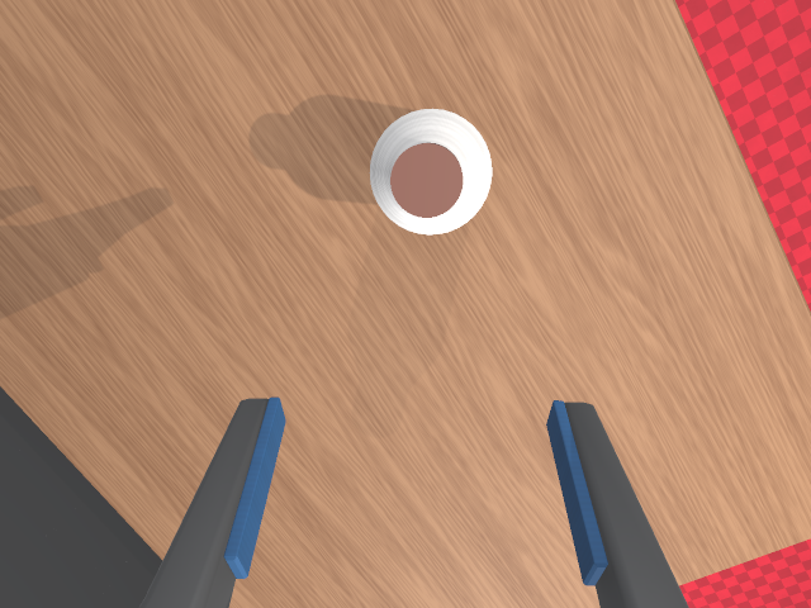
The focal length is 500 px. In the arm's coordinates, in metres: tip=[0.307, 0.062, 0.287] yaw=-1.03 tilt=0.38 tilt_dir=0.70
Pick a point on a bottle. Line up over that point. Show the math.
Bottle: pixel (431, 171)
Going straight down, the gripper lands at: (439, 222)
Offset right in the picture ≈ -0.002 m
Offset up in the picture ≈ 0.042 m
Picture right, in the arm's axes = (cos(yaw), sin(yaw)) = (cos(-1.03), sin(-1.03)) = (0.515, -0.857)
Picture up, in the arm's axes = (-sin(yaw), cos(yaw)) = (0.857, 0.515)
Move = offset right × picture right + offset up × picture up = -0.002 × (0.515, -0.857) + 0.042 × (0.857, 0.515) = (0.035, 0.023) m
Target = tip + move = (0.307, 0.062) + (0.035, 0.023) = (0.342, 0.085) m
Length of the move = √(0.035² + 0.023²) = 0.042 m
Lined up to begin with (within 0.02 m)? 0.042 ≥ 0.02, so no
